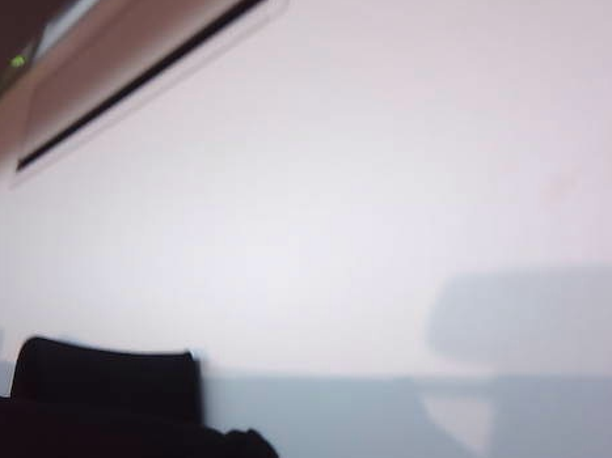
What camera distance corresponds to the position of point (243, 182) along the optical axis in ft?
1.003

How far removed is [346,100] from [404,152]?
0.157 ft

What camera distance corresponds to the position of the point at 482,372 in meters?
0.183

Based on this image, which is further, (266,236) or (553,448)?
(266,236)

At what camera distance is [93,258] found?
0.404 m

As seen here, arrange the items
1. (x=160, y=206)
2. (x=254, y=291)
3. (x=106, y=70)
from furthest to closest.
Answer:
(x=106, y=70), (x=160, y=206), (x=254, y=291)

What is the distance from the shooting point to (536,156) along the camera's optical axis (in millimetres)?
196

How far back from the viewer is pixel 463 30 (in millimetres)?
234

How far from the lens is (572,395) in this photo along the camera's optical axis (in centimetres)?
16.5

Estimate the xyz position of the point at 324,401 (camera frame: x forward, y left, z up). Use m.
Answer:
(0.220, -0.007, -0.064)

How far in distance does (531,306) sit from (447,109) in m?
0.083

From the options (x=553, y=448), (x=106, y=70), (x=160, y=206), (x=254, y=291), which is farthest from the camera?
(x=106, y=70)

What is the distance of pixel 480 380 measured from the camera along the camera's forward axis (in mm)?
183

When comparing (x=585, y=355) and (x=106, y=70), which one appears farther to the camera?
(x=106, y=70)

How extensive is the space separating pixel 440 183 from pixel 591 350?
0.078m

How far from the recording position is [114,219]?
1.312 feet

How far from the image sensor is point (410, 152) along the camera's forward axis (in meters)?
0.233

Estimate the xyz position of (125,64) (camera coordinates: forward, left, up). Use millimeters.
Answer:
(469, 142, 129)

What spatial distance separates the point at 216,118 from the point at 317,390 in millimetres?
183

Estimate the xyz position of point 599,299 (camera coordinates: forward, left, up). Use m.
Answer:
(0.168, -0.080, -0.019)

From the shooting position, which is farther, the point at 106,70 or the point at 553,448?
the point at 106,70

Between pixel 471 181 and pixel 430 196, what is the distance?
0.016 meters

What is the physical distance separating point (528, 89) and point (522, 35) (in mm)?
22
